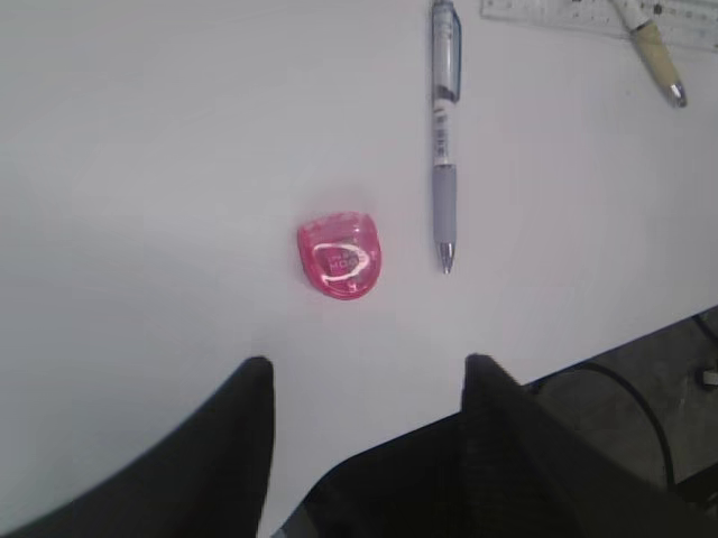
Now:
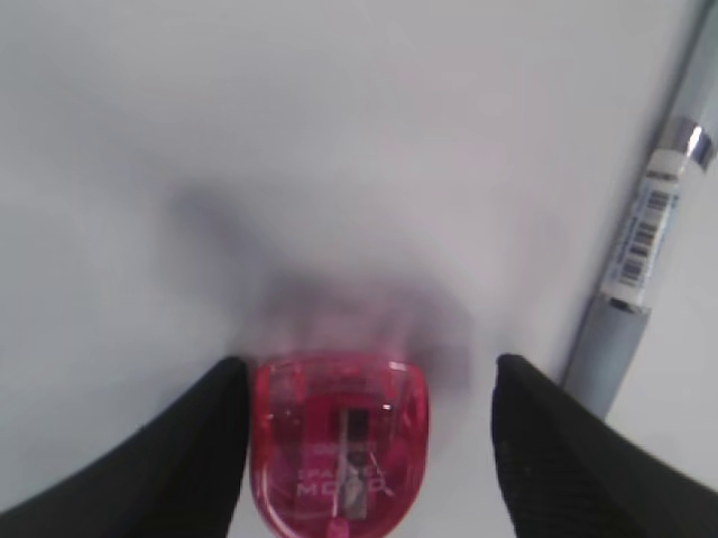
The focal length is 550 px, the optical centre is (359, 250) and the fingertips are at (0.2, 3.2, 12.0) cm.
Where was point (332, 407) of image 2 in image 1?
[334, 231]
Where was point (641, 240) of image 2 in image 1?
[440, 136]
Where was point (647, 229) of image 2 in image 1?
[441, 131]
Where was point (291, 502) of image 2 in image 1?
[328, 273]
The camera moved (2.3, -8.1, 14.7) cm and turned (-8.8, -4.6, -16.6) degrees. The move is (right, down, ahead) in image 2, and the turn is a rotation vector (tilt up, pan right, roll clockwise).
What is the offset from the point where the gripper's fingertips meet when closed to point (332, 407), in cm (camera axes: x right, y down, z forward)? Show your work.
Match in image 1: (334, 231)
Lens distortion: small
Corrected for the turn = (334, 231) rotated by (8.8, 4.6, 16.6) degrees = (397, 146)
Disparity in y = 146 − 407 = -261 px
Pixels from centre = 146 − 250 = -104 px
Depth = (focal length × move down − pixels from centre × move ahead) / disparity = (550 × (-8.1) − (-104) × 14.7) / (-261) = (-4455 − (-1528.8)) / (-261) = -2926.2 / (-261) = 11.2 cm
Right of the camera = (x − centre x) × depth / focal length = (332 − 359) × 11.2 / 550 = -0.5 cm
Down from the camera = (y − centre y) × depth / focal length = (407 − 250) × 11.2 / 550 = 3.2 cm
Offset = (right, down, depth) − fingertips = (-0.5, 3.2, 11.2) − (0.2, 3.2, 12.0) = (-0.7, 0.0, -0.8) cm
Between the fingers? yes
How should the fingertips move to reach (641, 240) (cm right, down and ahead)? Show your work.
Match in image 1: (440, 136)
Lens distortion: small
Corrected for the turn = (440, 136) rotated by (8.8, 4.6, 16.6) degrees = (533, 79)
Disparity in y = 79 − 240 = -161 px
Pixels from centre = 79 − 250 = -171 px
Depth = (focal length × move down − pixels from centre × move ahead) / disparity = (550 × (-8.1) − (-171) × 14.7) / (-161) = (-4455 − (-2513.7)) / (-161) = -1941.3 / (-161) = 12.1 cm
Right of the camera = (x − centre x) × depth / focal length = (641 − 359) × 12.1 / 550 = 6.2 cm
Down from the camera = (y − centre y) × depth / focal length = (240 − 250) × 12.1 / 550 = -0.2 cm
Offset = (right, down, depth) − fingertips = (6.2, -0.2, 12.1) − (0.2, 3.2, 12.0) = (6.0, -3.4, 0.1) cm
Between the fingers? no
